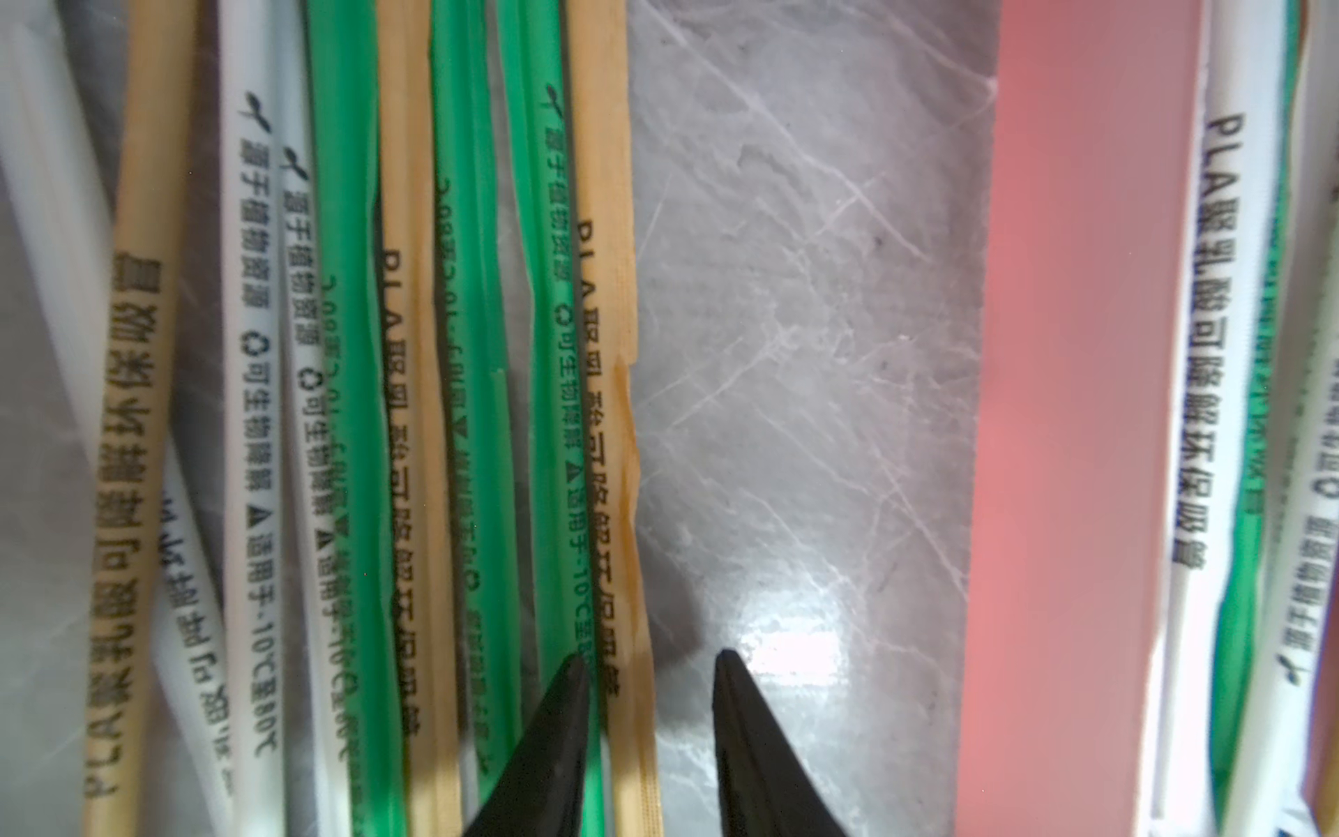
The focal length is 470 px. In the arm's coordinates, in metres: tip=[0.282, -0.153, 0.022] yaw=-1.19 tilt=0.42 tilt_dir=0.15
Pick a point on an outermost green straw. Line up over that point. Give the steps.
Outermost green straw: at (555, 559)
Spot straight below the gripper: (657, 668)
Gap right in the image ~ -0.020 m
Gap up in the image ~ 0.022 m
Image right, in the arm's axes = (cos(yaw), sin(yaw)) = (cos(-1.19), sin(-1.19)) = (0.372, -0.928)
Image up, in the arm's axes = (-sin(yaw), cos(yaw)) = (0.928, 0.372)
Move = gap right * image right + gap up * image up = -0.020 * (0.372, -0.928) + 0.022 * (0.928, 0.372) = (0.013, 0.027) m
Goal = tip + move = (0.282, -0.153) + (0.013, 0.027) = (0.295, -0.126) m
Length of the move = sqrt(0.013**2 + 0.027**2) = 0.030 m
Lined up before moving (within 0.02 m)? 0.030 >= 0.02, so no
